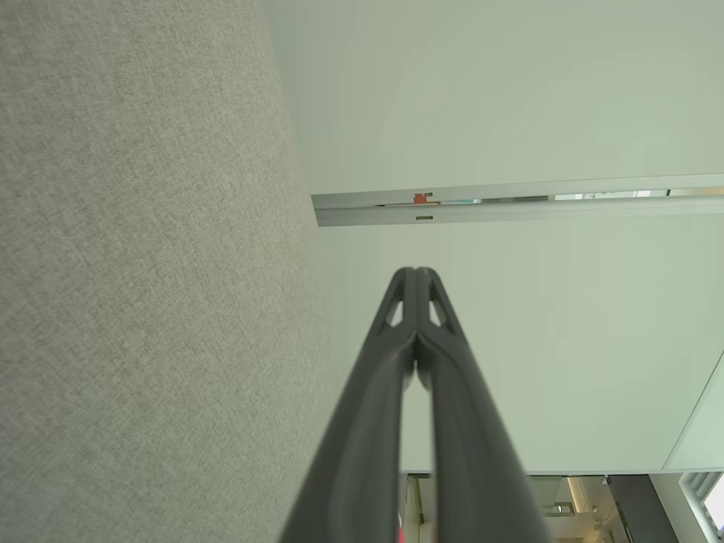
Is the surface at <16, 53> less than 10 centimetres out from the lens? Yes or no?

no

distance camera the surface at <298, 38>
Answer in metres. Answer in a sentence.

The range from the camera to the surface at <298, 38> is 0.612 metres.

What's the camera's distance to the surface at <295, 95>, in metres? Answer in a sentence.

The estimated depth of the surface at <295, 95> from the camera is 0.664 metres.

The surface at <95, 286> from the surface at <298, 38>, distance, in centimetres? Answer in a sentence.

The distance from the surface at <95, 286> to the surface at <298, 38> is 59.9 centimetres.

